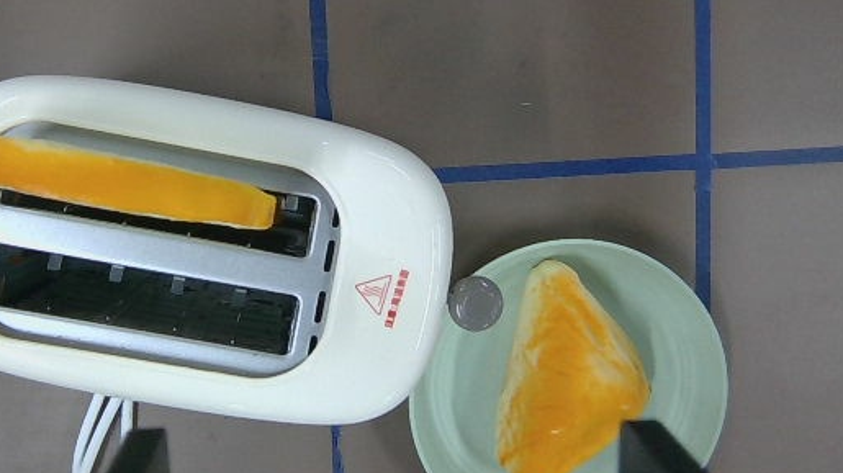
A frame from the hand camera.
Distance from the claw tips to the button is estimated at 18.2 cm.
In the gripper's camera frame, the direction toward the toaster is up.
